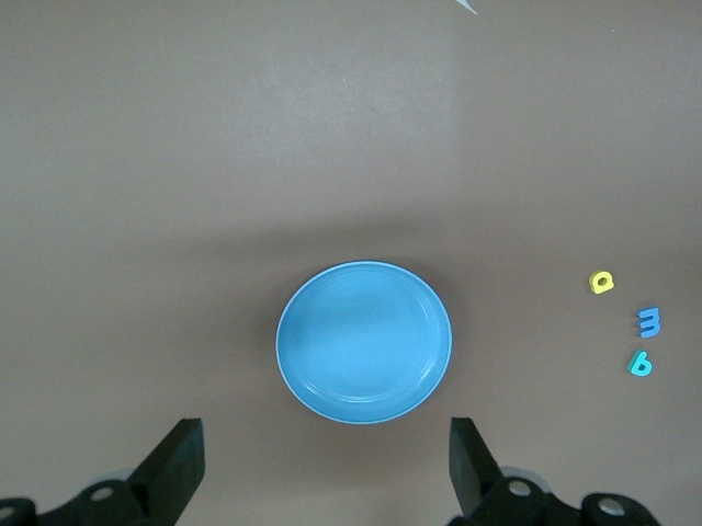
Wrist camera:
Going straight from the surface at [228, 169] to the surface at [623, 272] covers 47 centimetres.
Seen from the camera, the surface at [623, 272] lies at a depth of 50 centimetres.
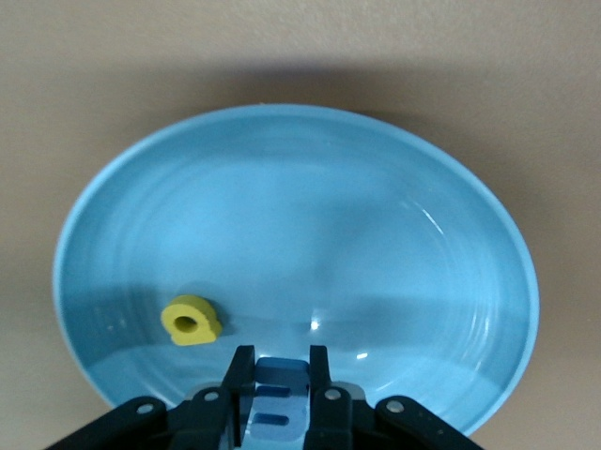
Going straight from the surface at [357, 299] to the surface at [190, 295] covers 8 centimetres.
Seen from the camera, the surface at [357, 299] lies at a depth of 17 centimetres.
